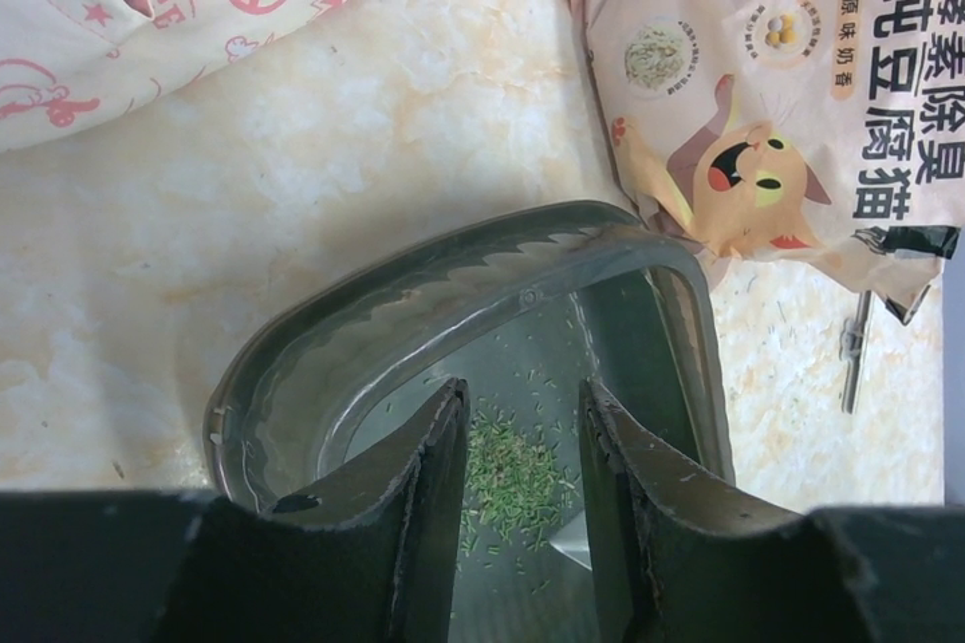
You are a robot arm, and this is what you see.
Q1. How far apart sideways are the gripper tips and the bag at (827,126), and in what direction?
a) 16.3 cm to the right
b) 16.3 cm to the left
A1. a

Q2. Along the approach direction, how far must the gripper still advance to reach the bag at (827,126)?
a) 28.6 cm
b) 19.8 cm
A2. b

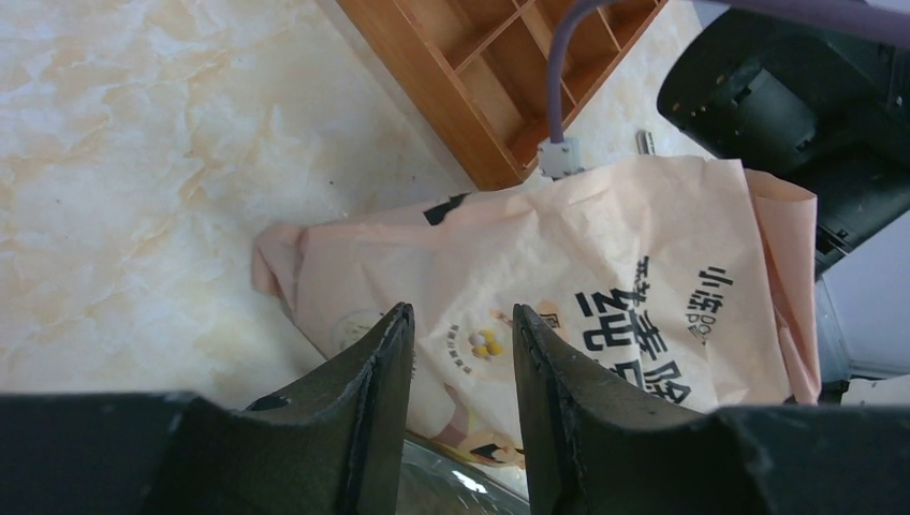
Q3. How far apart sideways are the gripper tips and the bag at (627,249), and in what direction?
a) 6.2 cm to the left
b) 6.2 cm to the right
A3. b

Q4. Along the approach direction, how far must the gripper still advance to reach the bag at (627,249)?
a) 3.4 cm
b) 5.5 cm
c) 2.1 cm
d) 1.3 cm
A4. a

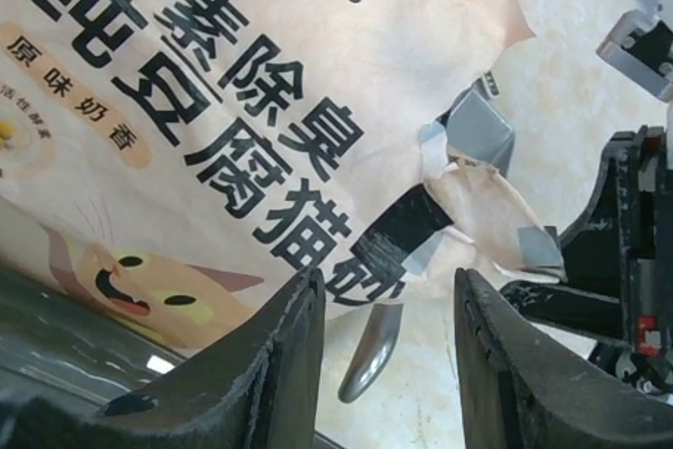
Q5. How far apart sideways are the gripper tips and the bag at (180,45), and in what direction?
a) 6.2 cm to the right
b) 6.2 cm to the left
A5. b

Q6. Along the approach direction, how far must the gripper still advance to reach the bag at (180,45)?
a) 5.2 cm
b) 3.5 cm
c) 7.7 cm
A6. c

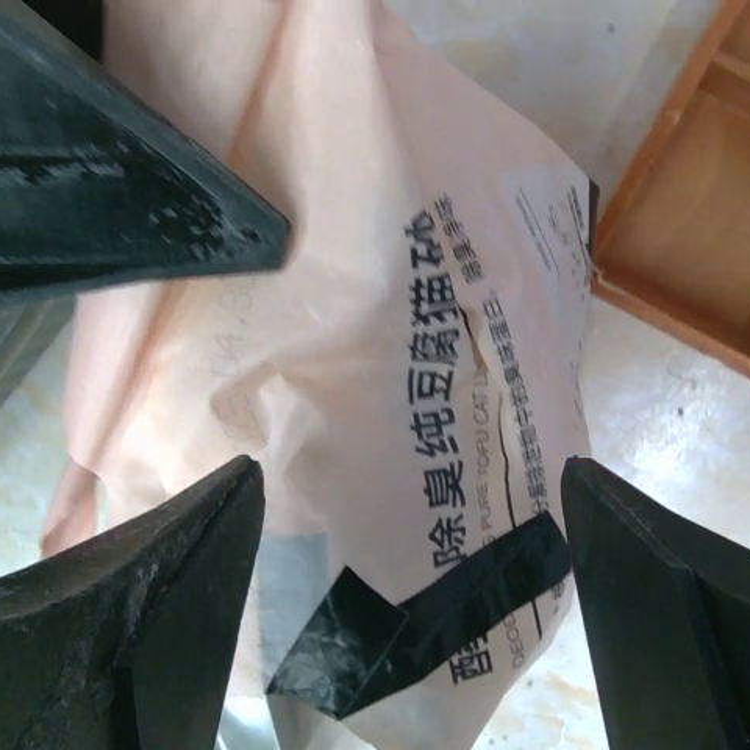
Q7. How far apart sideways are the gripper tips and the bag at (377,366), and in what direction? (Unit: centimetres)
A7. 0.9 cm to the left

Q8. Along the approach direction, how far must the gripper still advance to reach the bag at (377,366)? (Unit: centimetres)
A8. 1.8 cm

